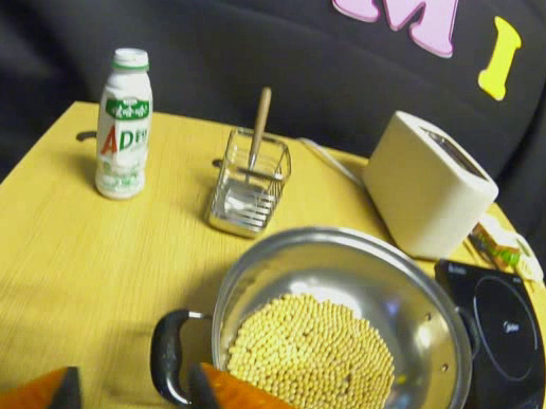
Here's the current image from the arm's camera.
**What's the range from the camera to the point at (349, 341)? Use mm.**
346

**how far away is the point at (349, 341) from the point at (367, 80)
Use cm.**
61.8

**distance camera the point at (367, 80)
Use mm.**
717

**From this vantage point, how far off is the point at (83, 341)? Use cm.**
22.5

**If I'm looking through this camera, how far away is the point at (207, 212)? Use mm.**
424

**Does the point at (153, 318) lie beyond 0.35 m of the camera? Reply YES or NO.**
NO.

